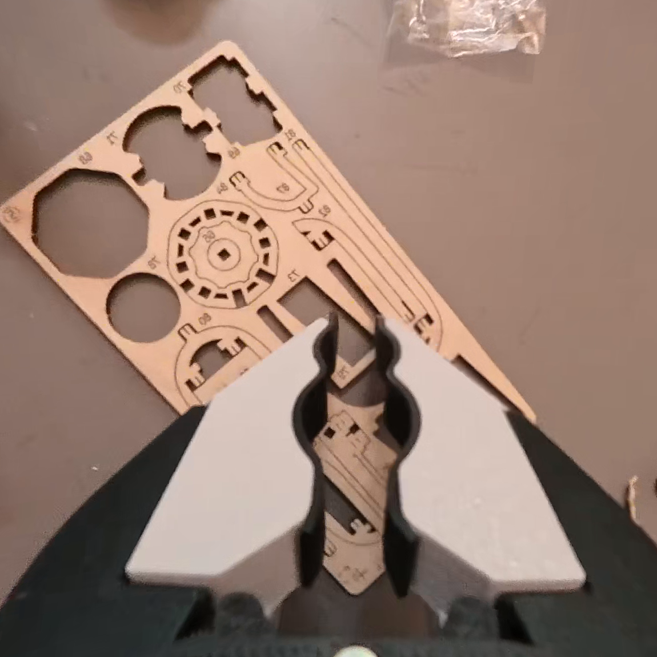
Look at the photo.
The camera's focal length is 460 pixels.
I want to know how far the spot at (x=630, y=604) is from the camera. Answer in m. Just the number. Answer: 0.056
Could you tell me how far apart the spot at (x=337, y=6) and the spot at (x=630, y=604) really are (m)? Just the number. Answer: 0.183
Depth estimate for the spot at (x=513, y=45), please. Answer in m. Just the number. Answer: 0.168
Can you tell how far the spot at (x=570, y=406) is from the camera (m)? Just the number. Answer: 0.164
